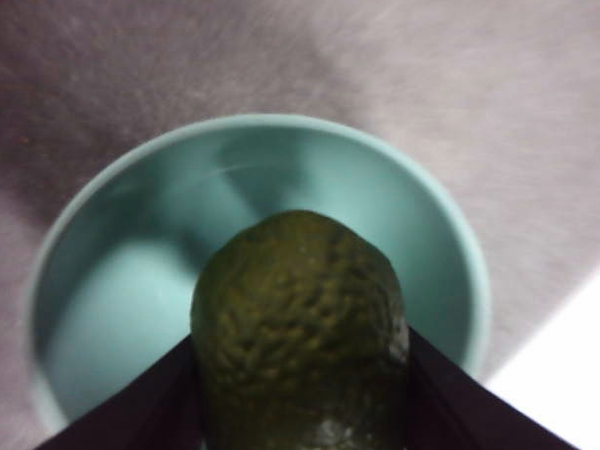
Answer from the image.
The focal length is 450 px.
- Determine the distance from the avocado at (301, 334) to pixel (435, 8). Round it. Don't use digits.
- thirteen centimetres
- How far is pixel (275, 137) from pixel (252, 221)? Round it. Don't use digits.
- three centimetres
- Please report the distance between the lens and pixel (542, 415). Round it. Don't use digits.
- twenty-two centimetres
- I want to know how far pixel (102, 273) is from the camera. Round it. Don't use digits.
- fifteen centimetres
